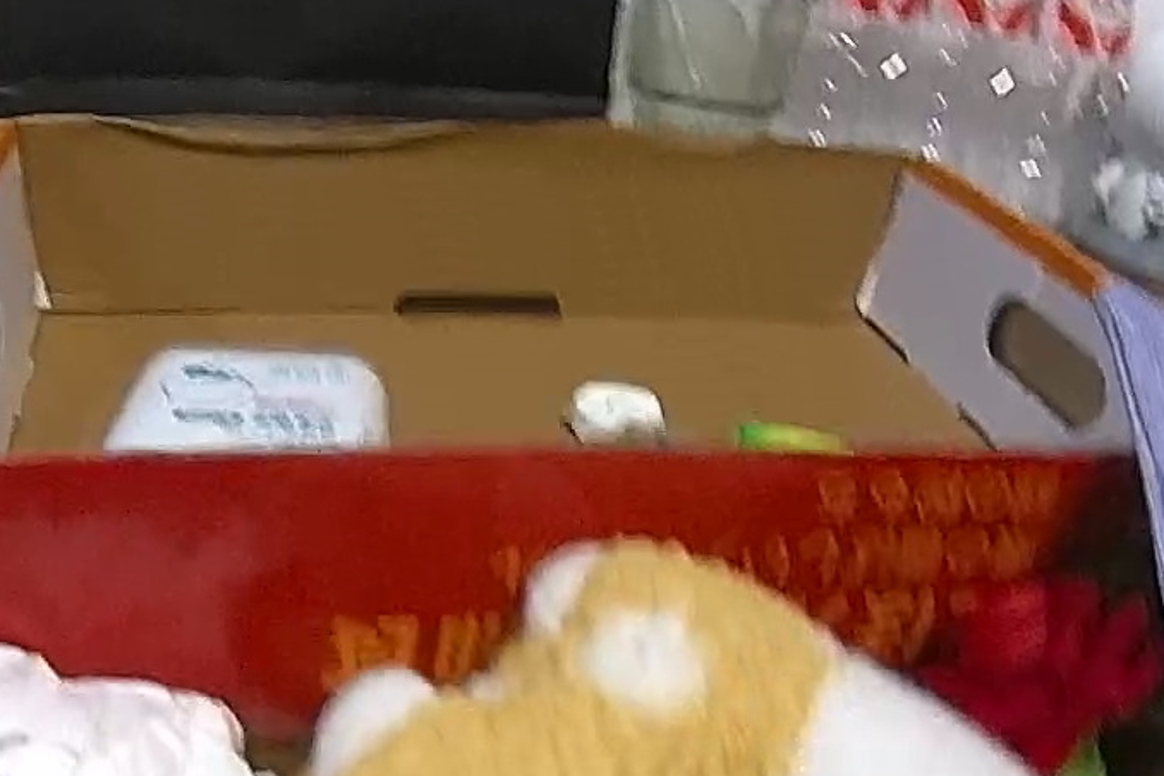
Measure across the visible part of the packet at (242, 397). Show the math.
True size ≈ 6.1 cm
Opposite edges: (124, 399), (386, 396)
Size in pixels = √((386 − 124)² + (399 − 396)²) = 262 px
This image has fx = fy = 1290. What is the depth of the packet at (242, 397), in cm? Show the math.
Depth = focal length × true size / size in pixels = 1290 × 6.1 / 262 = 30.0 cm
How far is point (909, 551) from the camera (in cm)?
24.5
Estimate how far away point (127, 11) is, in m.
0.46
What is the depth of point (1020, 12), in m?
0.54
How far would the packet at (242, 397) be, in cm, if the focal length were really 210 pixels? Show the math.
Depth = focal length × true size / size in pixels = 210 × 6.1 / 262 = 4.9 cm
